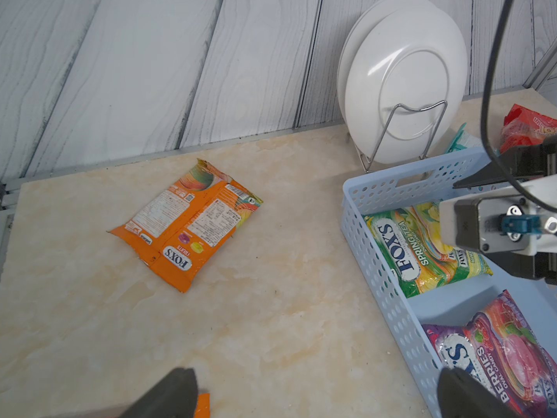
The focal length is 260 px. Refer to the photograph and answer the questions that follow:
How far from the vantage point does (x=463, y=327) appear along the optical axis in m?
0.273

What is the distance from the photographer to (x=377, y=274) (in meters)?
0.294

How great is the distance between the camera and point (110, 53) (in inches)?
14.98

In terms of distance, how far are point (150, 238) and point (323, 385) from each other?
0.274m

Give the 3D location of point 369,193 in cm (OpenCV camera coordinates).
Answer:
(12.8, -1.9, 34.9)

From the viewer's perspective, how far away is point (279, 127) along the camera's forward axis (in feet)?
1.722

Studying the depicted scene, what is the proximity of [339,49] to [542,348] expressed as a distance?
0.502 m

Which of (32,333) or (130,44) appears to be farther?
(130,44)

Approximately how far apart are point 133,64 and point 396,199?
16.21 inches

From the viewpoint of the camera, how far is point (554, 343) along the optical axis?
285 mm

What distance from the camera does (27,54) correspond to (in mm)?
362

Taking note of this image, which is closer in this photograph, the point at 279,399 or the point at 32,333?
the point at 279,399

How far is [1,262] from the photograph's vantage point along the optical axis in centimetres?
37.5

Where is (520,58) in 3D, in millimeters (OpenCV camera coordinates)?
(552, -323, 553)

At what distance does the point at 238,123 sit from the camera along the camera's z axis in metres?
0.496

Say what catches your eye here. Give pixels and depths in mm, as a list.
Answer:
- basket [383, 189]: 354 mm

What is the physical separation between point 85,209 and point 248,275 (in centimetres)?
25.7

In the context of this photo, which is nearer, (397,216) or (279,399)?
(279,399)
